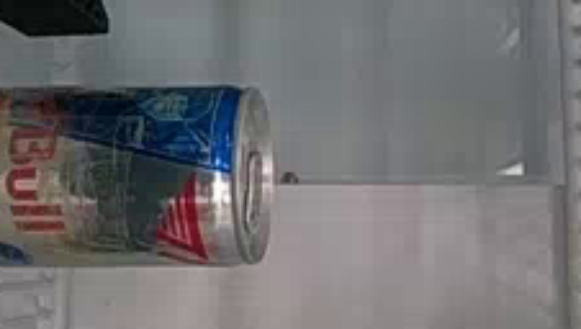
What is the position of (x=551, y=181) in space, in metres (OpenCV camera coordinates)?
(0.141, 0.009, 0.294)

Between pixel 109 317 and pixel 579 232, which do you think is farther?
pixel 109 317

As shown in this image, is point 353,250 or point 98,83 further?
point 98,83

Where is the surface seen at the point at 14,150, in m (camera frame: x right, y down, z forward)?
(-0.071, -0.003, 0.148)

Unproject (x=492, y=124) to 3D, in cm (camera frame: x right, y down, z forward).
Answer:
(11.1, -2.2, 30.3)

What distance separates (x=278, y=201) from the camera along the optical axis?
0.30 m

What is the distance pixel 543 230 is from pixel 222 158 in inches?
8.23

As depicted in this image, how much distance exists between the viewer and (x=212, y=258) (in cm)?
15.2

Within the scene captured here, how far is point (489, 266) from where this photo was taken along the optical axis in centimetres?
28.5

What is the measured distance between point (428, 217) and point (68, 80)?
0.22m

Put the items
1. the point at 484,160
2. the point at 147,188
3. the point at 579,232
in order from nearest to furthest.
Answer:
the point at 147,188 < the point at 579,232 < the point at 484,160

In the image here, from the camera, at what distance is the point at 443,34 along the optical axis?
0.31 m

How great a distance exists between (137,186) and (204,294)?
17.2cm

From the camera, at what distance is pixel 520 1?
1.019ft

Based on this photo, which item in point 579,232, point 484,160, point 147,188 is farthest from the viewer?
point 484,160

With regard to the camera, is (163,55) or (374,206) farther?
(163,55)

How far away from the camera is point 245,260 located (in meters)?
0.16

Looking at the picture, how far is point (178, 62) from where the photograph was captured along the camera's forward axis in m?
0.33

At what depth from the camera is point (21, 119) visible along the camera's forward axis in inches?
5.97

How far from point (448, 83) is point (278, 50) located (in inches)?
3.86

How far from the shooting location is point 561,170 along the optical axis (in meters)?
0.29

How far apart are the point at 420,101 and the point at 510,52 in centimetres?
5.7

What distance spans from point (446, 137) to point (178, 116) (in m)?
0.20
